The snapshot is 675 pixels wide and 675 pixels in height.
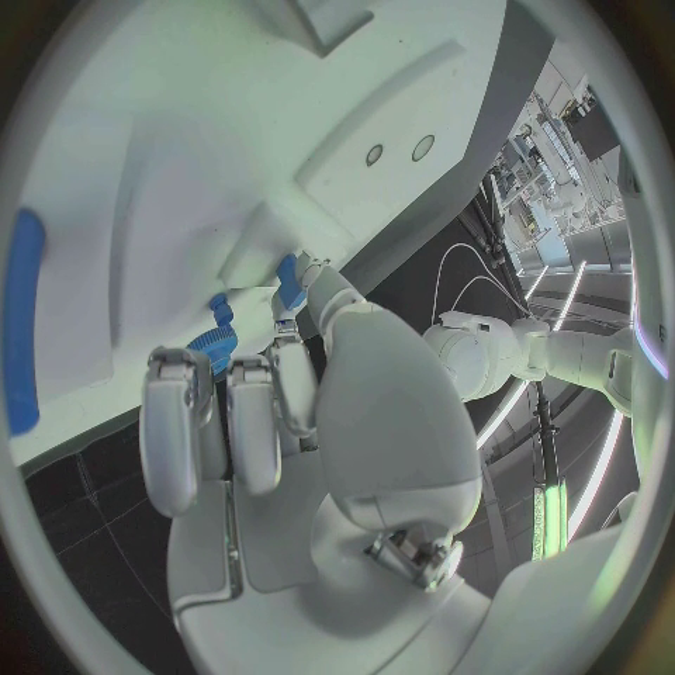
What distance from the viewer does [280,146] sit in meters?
0.063

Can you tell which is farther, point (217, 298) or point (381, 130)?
point (217, 298)

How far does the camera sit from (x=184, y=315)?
0.106 m

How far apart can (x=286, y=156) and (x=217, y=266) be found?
0.205ft

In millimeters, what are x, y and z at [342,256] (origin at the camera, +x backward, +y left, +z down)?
(-194, -12, -68)

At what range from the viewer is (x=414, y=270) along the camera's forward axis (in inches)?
24.96

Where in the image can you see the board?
(169, 156)

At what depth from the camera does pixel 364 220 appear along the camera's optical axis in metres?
0.155

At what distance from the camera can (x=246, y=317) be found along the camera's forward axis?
180 mm

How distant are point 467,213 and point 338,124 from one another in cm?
73.4

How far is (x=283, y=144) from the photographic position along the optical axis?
62 mm

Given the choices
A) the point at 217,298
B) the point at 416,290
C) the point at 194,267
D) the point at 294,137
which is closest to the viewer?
the point at 294,137

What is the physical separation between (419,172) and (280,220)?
0.434ft

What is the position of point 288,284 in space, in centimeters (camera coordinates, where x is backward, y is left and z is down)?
(-12.0, 2.7, -2.7)

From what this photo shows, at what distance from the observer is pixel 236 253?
0.317 ft

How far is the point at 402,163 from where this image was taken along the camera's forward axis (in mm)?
110

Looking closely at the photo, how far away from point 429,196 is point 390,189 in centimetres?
13.0
